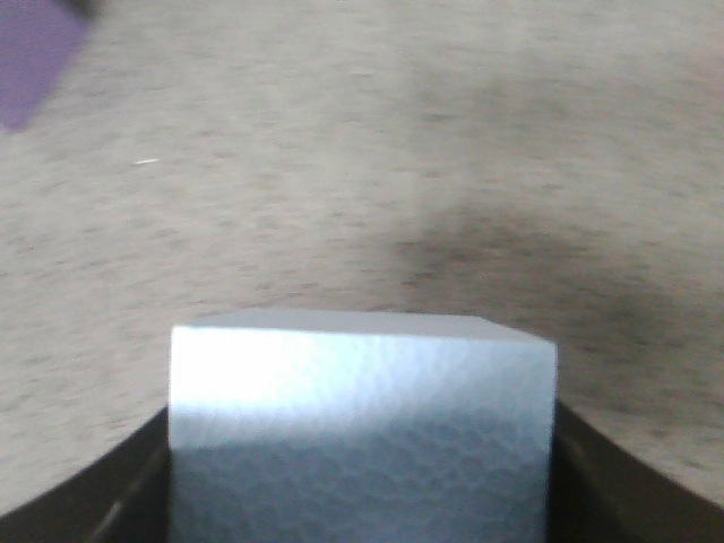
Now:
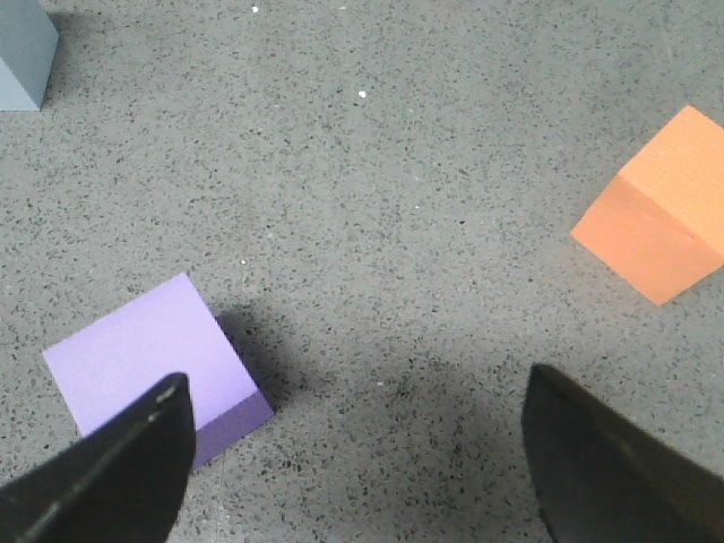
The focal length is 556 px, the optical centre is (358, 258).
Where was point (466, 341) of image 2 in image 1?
out of view
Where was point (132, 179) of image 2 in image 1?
out of view
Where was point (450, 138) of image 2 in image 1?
out of view
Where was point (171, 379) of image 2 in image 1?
on the gripper
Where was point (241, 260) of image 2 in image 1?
out of view
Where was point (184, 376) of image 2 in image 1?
moved
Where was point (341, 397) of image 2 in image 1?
out of view
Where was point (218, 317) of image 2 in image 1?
out of view
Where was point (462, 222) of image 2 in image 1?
out of view
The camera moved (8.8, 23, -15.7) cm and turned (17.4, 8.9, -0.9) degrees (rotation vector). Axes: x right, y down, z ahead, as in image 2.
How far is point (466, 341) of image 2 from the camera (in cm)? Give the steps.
In image 1: out of view, so can't triangulate
Depth: about 28.6 cm
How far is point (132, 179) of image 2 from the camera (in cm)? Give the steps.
In image 1: out of view, so can't triangulate
Depth: about 31.7 cm
